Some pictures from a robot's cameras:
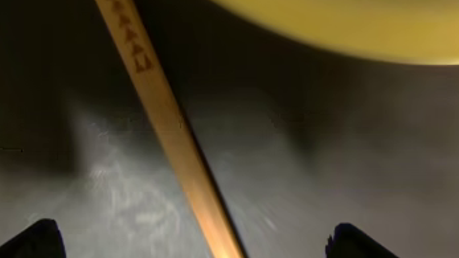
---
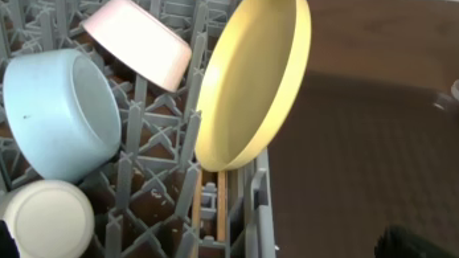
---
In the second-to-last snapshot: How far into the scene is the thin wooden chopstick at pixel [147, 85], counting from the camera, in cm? ~10 cm
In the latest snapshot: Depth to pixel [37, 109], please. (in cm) ~31 cm
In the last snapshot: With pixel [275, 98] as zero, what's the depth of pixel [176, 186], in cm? ~12 cm
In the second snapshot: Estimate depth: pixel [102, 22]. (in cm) ~39 cm
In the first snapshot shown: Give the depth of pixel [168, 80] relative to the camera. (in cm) ~10 cm
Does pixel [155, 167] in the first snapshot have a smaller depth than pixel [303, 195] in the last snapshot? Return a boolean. True
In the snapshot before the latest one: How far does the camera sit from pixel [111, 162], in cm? ~11 cm
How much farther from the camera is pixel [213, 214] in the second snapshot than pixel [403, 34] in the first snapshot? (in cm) 31 cm
